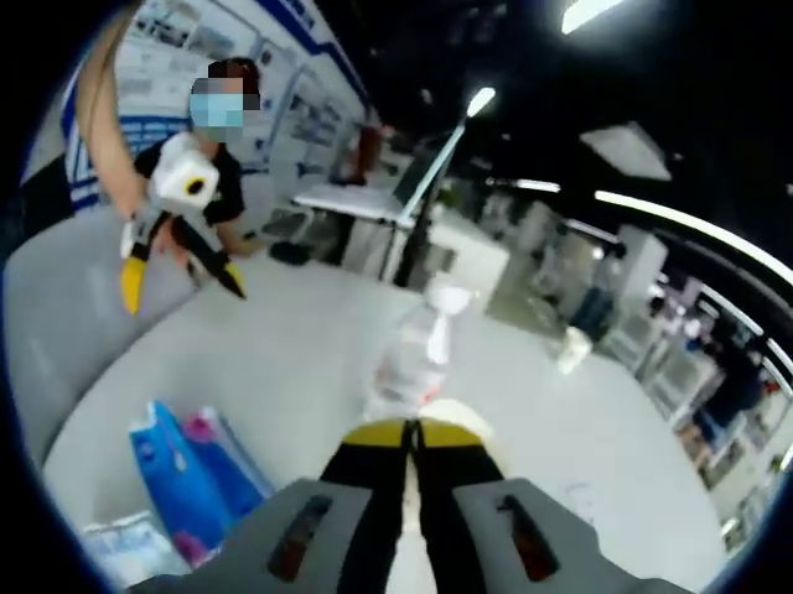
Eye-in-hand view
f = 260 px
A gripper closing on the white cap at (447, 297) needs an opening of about 2.1 cm.
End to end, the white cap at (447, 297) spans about 3.1 cm.
